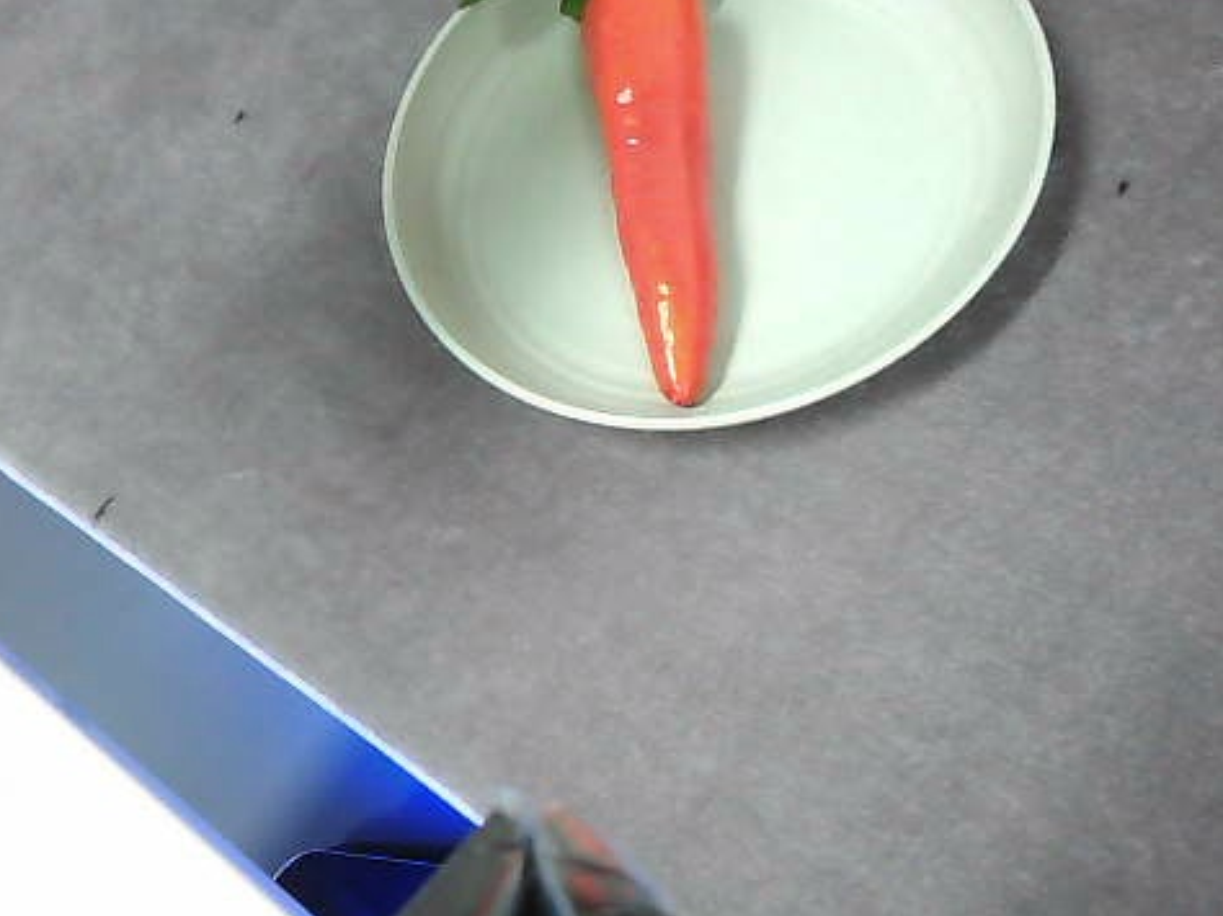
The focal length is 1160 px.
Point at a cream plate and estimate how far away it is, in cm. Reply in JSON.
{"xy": [881, 119], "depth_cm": 35.8}
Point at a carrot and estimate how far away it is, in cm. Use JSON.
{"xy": [646, 37], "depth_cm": 34.5}
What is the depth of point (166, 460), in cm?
38.7
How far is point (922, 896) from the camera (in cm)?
28.9
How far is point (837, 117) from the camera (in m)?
0.362
